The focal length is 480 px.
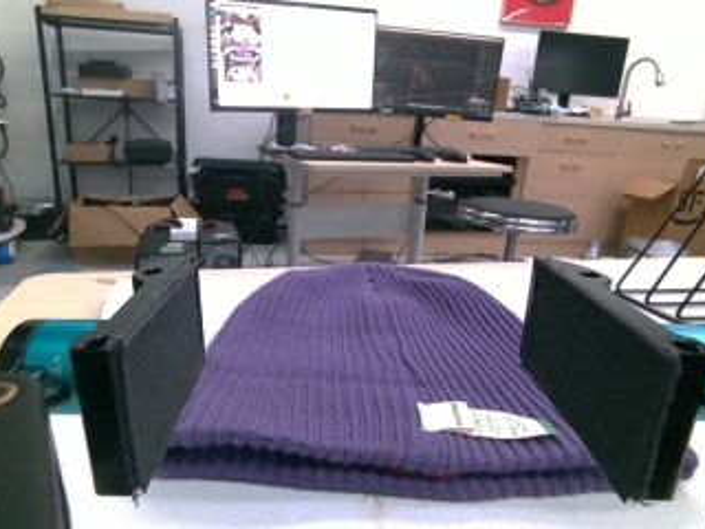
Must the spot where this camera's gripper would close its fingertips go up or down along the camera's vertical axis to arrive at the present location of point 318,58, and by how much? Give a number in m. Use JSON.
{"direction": "up", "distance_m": 0.736}

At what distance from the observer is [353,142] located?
8.454 ft

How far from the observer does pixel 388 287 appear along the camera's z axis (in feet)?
1.209

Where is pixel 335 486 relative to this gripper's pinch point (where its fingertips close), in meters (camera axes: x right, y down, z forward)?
(-0.009, 0.085, 0.083)

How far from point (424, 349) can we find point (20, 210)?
3.011 metres

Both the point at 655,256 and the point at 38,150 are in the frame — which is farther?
the point at 38,150

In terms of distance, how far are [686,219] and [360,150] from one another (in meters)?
1.967

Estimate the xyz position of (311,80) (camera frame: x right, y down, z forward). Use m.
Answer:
(-0.148, -0.657, 1.691)

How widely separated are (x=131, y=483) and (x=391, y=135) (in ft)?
8.729

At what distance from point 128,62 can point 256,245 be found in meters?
1.344

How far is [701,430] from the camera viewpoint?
0.861 ft

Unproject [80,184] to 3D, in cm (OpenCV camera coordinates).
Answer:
(-168.9, -49.9, 282.3)

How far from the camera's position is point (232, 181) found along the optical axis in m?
2.703

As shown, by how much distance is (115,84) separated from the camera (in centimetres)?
258.0

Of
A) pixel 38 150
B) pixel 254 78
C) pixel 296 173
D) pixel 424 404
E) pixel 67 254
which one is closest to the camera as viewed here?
pixel 424 404

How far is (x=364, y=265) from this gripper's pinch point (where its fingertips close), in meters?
0.288

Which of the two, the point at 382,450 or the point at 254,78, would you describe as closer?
the point at 382,450

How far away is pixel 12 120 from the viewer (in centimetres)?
261.5

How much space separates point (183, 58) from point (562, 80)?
2.347m

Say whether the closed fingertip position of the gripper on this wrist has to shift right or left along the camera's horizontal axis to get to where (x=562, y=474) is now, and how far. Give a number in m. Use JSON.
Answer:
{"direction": "right", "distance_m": 0.086}

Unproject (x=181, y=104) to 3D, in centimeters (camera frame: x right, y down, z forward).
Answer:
(-98.4, -92.0, 266.6)

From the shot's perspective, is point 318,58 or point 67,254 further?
point 67,254

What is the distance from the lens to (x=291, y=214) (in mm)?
1882

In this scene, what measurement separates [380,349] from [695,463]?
0.515 ft

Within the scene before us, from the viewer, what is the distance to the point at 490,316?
333 millimetres

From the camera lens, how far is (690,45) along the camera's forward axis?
327.4 cm

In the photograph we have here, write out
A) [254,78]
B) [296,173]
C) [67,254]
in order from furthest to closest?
[67,254] → [296,173] → [254,78]
